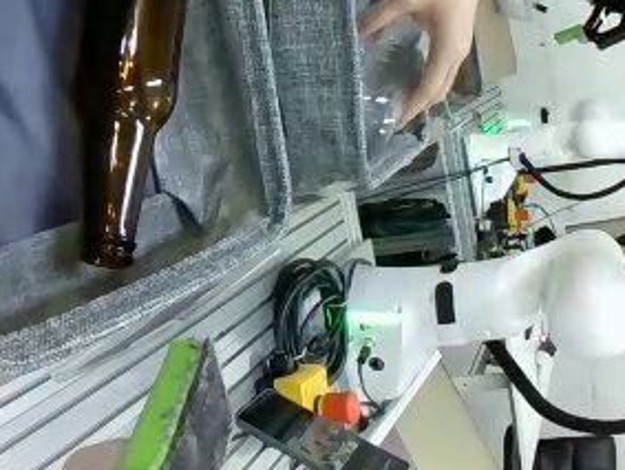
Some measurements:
Question: Give the 3D distance separating the spot at pixel <153, 3> and the spot at pixel <91, 217>. Give it in cm. Leave out the unit.
Answer: 11.8

Question: How far back from the spot at pixel <91, 217> is the spot at pixel <308, 325> along the optical axis? Give it in cm. Leave out the unit.
Answer: 58.6

Question: Give an estimate of the distance between the spot at pixel <308, 325> and the spot at pixel <493, 168>. Give it in cm. Leave out the unit.
Answer: 130.3

Question: Give me the range from the camera to the spot at pixel <544, 206>. Give it in cm. Leave out the unit.
Answer: 277.4

